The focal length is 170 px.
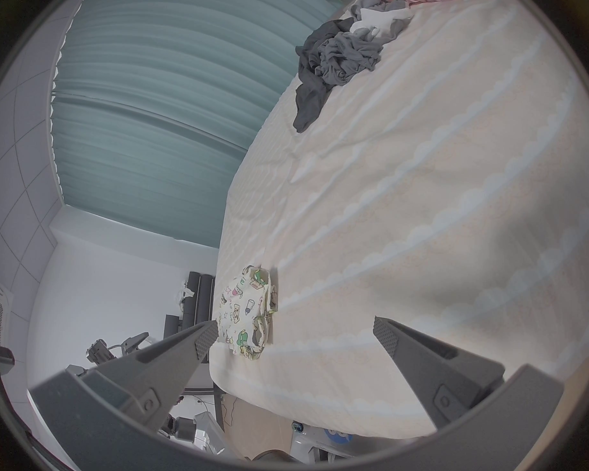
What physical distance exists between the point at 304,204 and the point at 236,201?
0.753 metres

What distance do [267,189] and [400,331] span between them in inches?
20.18

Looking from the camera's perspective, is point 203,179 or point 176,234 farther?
point 176,234

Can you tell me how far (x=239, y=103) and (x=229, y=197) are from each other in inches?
32.02

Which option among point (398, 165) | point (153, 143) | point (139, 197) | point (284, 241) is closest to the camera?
point (398, 165)

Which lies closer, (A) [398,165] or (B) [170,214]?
(A) [398,165]

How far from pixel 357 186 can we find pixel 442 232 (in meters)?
0.127

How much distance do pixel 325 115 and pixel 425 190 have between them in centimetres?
31.1

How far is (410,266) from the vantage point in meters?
0.135

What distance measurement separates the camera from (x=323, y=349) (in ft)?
0.599

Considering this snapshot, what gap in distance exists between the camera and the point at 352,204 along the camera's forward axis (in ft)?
0.715

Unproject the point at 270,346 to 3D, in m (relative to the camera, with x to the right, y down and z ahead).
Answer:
(-0.044, 0.207, 0.272)

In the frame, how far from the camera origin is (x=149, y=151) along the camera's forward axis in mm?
1203

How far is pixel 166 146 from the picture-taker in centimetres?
123.2

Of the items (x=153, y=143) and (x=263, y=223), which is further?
(x=153, y=143)

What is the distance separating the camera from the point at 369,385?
122 mm

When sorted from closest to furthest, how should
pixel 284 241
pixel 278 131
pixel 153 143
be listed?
pixel 284 241, pixel 278 131, pixel 153 143

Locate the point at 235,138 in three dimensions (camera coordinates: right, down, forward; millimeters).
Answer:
(-549, -902, 1374)

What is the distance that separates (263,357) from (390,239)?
0.311 metres

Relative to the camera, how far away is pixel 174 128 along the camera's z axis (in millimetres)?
1131

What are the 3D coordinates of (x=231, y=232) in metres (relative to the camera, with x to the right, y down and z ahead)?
(-0.318, -0.018, 0.815)

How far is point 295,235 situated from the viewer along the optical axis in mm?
310

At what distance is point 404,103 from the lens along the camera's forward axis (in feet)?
0.555
